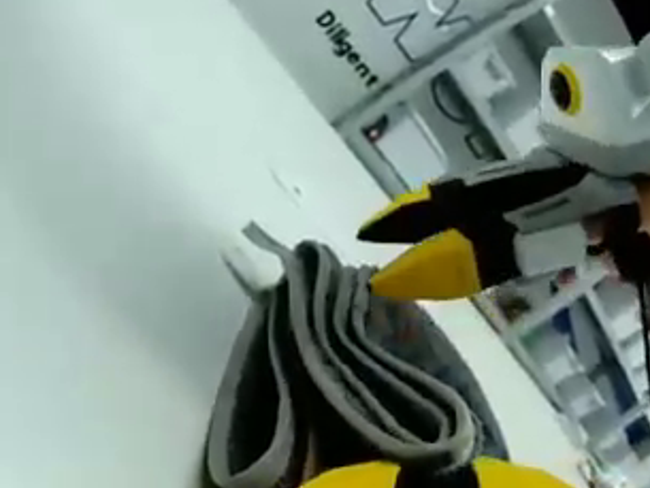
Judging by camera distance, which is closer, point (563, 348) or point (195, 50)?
point (195, 50)

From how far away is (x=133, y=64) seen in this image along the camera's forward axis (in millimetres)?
281

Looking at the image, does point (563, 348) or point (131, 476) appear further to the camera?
point (563, 348)

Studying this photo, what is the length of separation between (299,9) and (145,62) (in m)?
2.40

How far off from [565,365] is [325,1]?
9.397ft

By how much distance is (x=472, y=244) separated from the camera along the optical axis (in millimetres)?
198

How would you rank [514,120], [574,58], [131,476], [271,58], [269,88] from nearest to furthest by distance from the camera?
[131,476] < [574,58] < [269,88] < [271,58] < [514,120]

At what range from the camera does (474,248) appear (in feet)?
0.65

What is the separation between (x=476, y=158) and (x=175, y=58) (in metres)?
2.62

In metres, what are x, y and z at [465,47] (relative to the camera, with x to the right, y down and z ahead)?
(0.606, -0.911, 1.872)

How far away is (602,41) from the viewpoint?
2376mm

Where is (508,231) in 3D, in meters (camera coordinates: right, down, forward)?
(0.085, -0.006, 0.200)

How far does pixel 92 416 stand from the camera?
11.3 centimetres

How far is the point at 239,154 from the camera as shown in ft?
1.20

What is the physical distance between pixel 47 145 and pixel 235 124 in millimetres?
253

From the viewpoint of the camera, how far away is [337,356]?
0.17 m

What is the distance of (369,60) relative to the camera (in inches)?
98.72

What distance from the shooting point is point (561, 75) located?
0.674ft

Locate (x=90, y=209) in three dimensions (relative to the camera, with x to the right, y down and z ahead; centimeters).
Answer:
(-9.8, -1.4, 16.9)

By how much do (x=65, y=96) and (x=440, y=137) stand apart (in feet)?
8.79

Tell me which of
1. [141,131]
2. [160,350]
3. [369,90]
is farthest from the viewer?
[369,90]

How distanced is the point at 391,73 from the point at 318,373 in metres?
2.62
